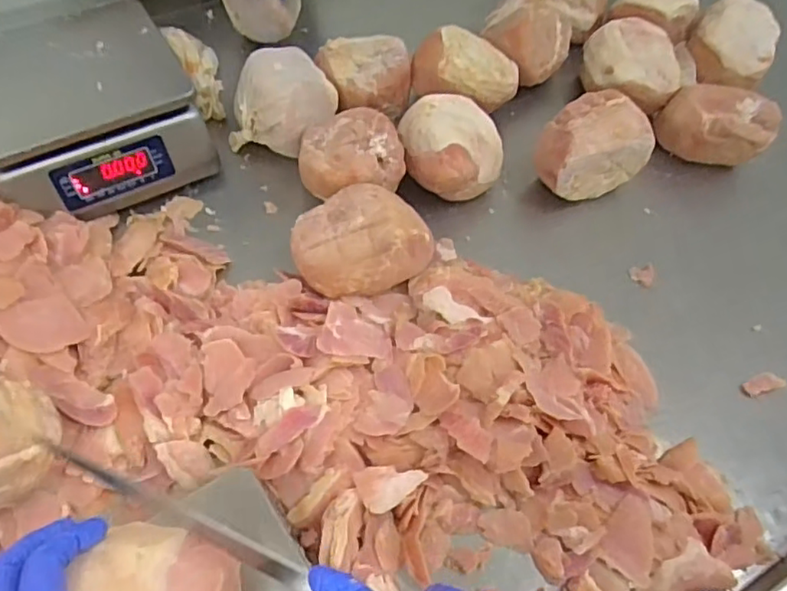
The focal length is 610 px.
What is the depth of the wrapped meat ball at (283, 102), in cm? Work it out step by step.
Edge pixels: (287, 46), (288, 157)
True span ≈ 14.0 cm
Apparent span = √((288 - 287)² + (157 - 46)²) = 111 px
Distance from the camera = focal length × true span / apparent span = 610 × 14.0 / 111 = 76.9 cm
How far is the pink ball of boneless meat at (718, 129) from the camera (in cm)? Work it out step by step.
Edge pixels: (654, 119), (777, 135)
True span ≈ 16.5 cm
Apparent span = √((777 - 654)² + (135 - 119)²) = 124 px
Distance from the camera = focal length × true span / apparent span = 610 × 16.5 / 124 = 81.2 cm
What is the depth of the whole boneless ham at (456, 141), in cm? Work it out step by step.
Edge pixels: (450, 93), (450, 201)
True span ≈ 13.4 cm
Apparent span = 201 - 93 = 108 px
Distance from the camera = focal length × true span / apparent span = 610 × 13.4 / 108 = 75.7 cm
